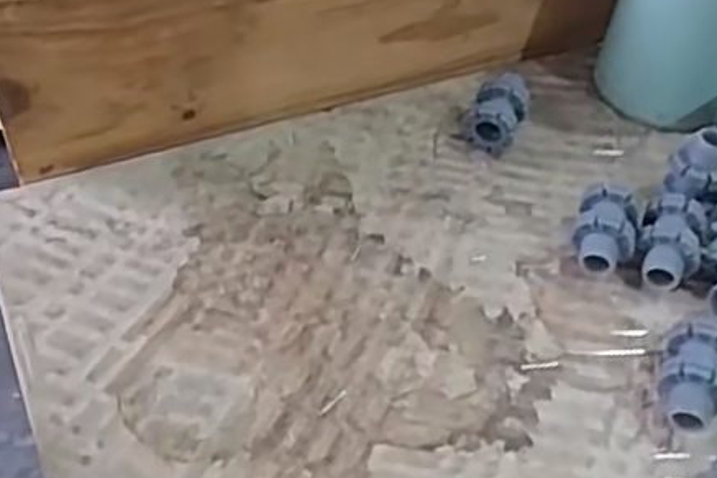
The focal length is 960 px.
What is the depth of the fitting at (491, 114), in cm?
43.9
